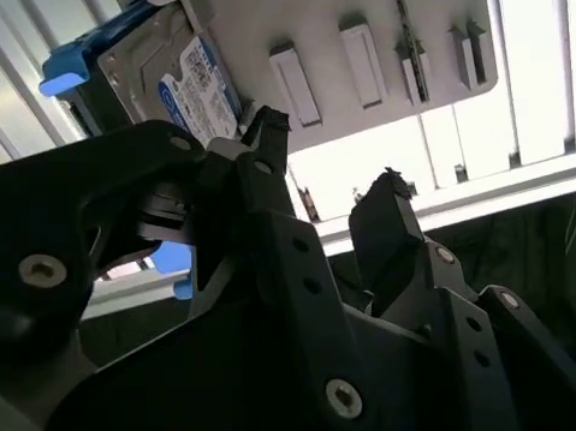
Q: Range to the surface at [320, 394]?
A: 2.5 inches
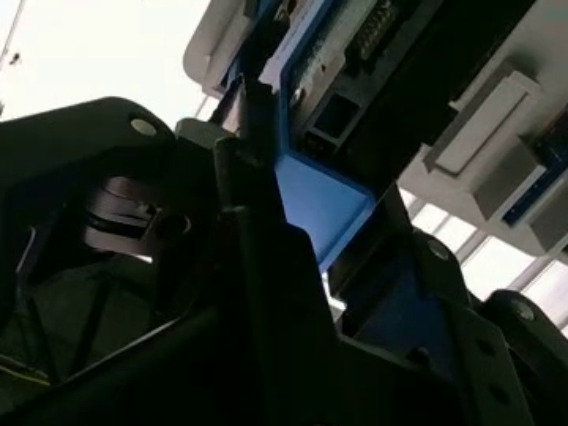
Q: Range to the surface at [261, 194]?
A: 4.1 inches
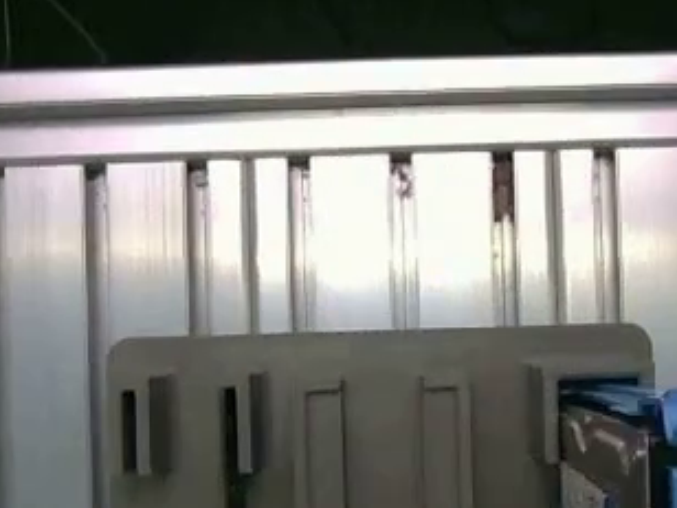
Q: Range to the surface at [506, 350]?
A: 12.8 inches
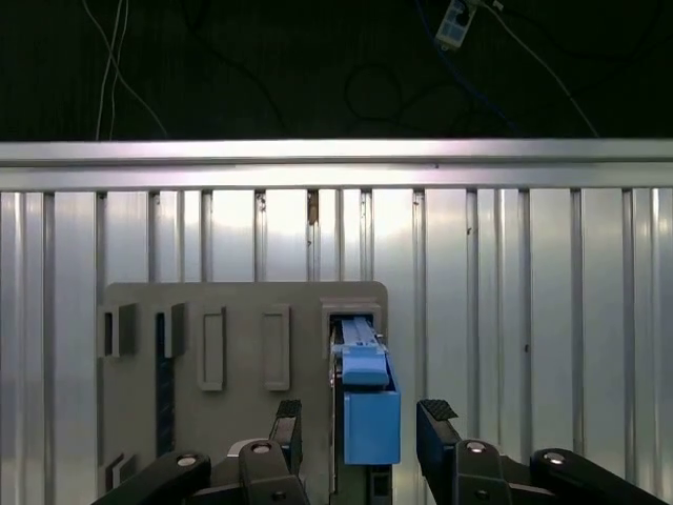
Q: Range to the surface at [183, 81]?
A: 44.6 inches
